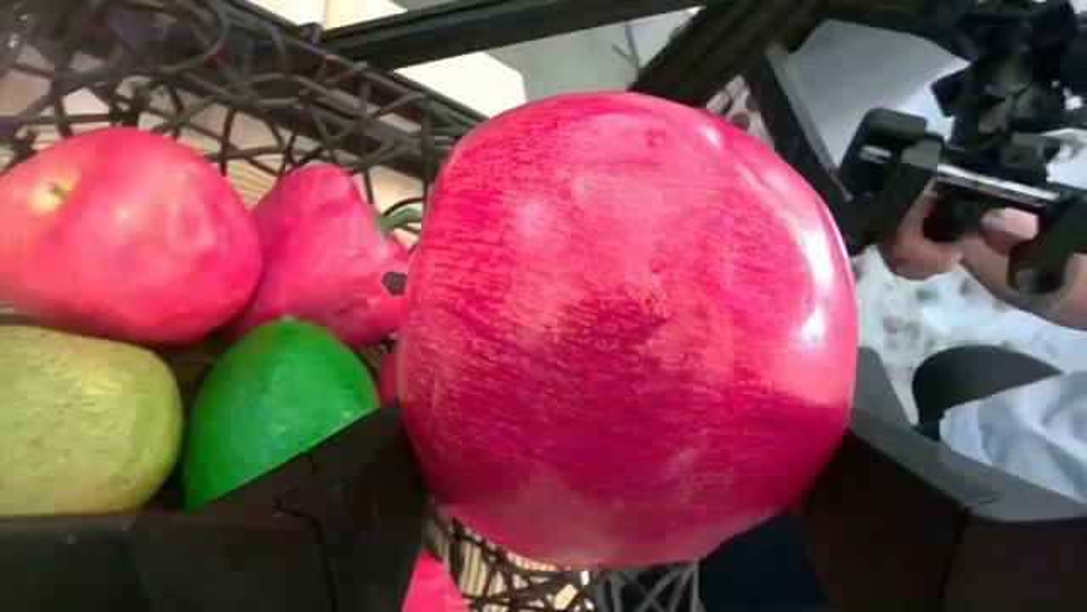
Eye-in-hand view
- Which direction should the yellow-green pear located at (77, 417) be nudged, left or right, to bring it sideways toward the big red fruit located at (629, 323) in the picture?
- Right
- If both were the same real size, which would look bigger in the photo: the yellow-green pear located at (77, 417) or the big red fruit located at (629, 323)?
- The big red fruit
- If the camera focused exactly on the yellow-green pear located at (77, 417), would the big red fruit located at (629, 323) be blurred because it lies in front of the focus or behind the focus?
- In front of the focus
- If you rotated the image a half turn, which side of the big red fruit located at (629, 323) would the yellow-green pear located at (77, 417) be on, right or left?
- Right
